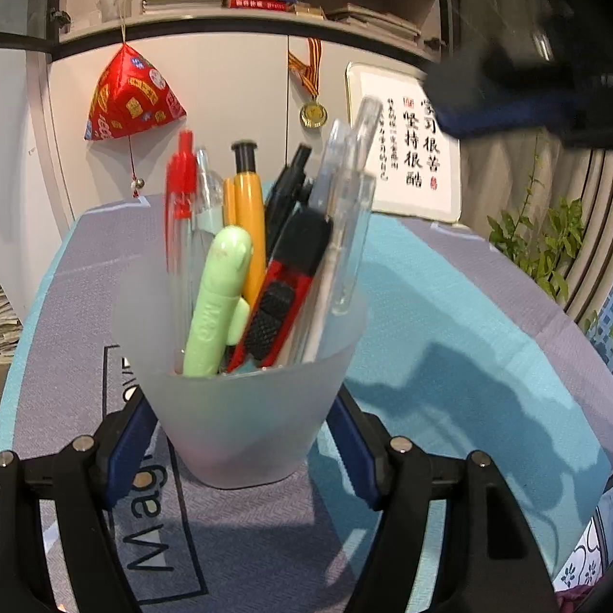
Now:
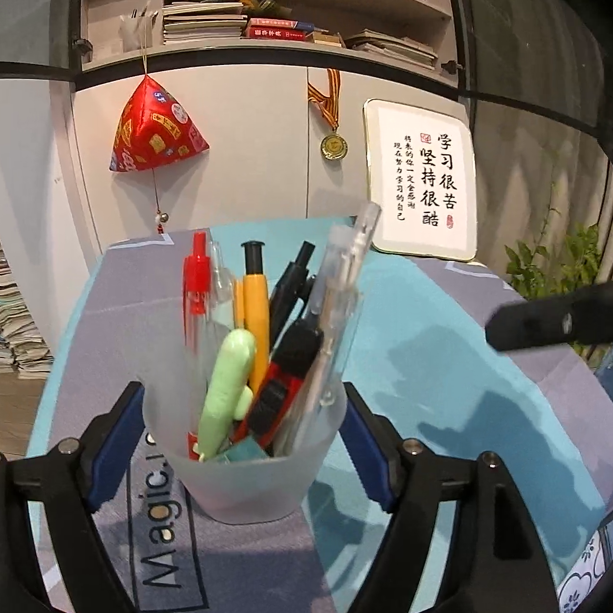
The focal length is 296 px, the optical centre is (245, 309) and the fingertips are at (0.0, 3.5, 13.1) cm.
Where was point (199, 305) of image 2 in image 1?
[184, 208]
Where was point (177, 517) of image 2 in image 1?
[162, 485]
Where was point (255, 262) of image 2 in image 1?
[248, 163]
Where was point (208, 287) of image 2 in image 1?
[193, 190]
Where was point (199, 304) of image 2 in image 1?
[184, 207]
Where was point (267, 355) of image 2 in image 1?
[264, 262]
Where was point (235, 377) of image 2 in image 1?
[229, 282]
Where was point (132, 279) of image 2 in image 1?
[106, 239]
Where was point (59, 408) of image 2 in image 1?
[29, 372]
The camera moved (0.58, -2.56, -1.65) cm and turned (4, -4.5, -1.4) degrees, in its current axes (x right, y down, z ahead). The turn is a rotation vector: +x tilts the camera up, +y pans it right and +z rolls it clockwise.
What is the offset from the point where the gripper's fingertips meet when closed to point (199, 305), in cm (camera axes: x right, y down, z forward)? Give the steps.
Match in image 1: (184, 208)
Lens distortion: small
With the camera's turn undone = (184, 208) rotated by (-4, 4.5, 1.4) degrees = (211, 231)
Shift in y = 231 - 305 = -74 px
Pixels from centre = 231 - 309 = -78 px
Depth = (focal length * move down - pixels from centre * move ahead) / shift = (296 * (-2.56) - (-78) * (-1.65)) / (-74) = (-757.76 - 128.7) / (-74) = -886.46 / (-74) = 12.0 cm
Right of the camera = (x - centre x) * depth / focal length = (199 - 245) * 12.0 / 296 = -1.9 cm
Down from the camera = (y - centre y) * depth / focal length = (305 - 309) * 12.0 / 296 = -0.2 cm
From the fingertips = (right, down, depth) - fingertips = (-1.9, -0.2, 12.0) - (0.0, 3.5, 13.1) = (-1.9, -3.7, -1.1) cm
If I closed now, would that point be between the fingertips? no
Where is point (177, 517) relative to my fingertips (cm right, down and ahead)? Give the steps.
Match in image 1: (162, 485)
Lens distortion: too large to triangulate
Depth by eye ≈ 13.4 cm
Right of the camera ≈ -3.9 cm
Down from the camera ≈ 11.8 cm
From the fingertips = (right, down, depth) - fingertips = (-3.9, 11.8, 13.4) - (0.0, 3.5, 13.1) = (-3.9, 8.3, 0.3) cm
If I closed now, would that point be between the fingertips? no
